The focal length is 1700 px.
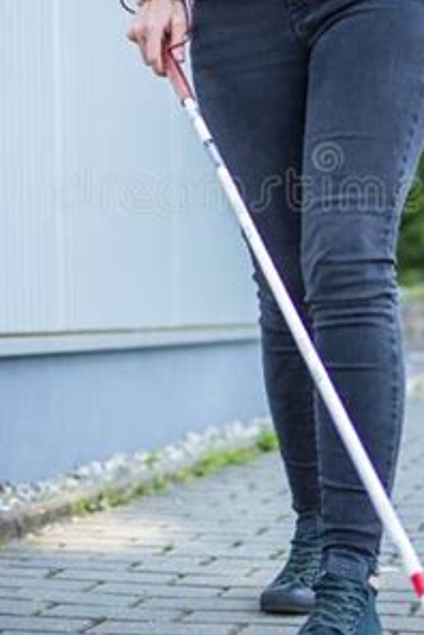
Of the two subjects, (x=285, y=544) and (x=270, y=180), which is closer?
(x=270, y=180)

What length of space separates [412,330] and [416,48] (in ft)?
54.9

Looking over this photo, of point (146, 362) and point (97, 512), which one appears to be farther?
point (146, 362)

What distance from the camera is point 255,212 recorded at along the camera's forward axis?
3236 mm

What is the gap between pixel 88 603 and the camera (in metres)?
3.66

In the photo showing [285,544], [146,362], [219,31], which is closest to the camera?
[219,31]

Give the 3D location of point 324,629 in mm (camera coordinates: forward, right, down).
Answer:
(2919, 190, 525)

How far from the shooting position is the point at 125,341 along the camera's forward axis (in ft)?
20.9

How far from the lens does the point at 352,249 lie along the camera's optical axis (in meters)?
2.96

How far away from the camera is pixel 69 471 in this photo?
5.82 meters

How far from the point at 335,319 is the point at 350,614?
0.50m

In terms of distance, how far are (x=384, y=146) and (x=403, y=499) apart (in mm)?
2610

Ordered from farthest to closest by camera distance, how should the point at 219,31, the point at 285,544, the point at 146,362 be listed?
the point at 146,362 → the point at 285,544 → the point at 219,31

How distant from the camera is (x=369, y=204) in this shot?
297 cm

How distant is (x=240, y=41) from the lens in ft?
10.3

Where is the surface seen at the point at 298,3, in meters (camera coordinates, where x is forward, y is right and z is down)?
(3.04, 0.16, -0.57)

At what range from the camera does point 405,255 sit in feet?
74.3

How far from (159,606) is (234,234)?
425 centimetres

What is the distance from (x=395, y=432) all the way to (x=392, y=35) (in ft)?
2.30

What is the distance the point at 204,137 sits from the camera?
3082 millimetres

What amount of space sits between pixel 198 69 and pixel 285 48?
0.22 meters

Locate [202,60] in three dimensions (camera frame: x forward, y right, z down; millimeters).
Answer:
(3210, -19, -488)
